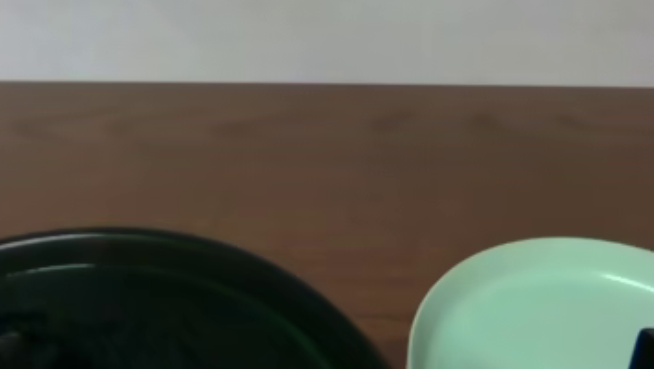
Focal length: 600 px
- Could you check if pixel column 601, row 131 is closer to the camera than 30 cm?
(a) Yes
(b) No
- b
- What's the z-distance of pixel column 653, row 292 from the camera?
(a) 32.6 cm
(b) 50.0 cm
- a
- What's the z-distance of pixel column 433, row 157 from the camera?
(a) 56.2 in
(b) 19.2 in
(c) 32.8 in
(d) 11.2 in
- b
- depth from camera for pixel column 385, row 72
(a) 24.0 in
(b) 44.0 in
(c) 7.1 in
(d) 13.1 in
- a
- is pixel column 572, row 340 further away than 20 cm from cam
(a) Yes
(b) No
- a
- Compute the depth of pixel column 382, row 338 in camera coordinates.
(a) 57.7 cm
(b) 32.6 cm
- b
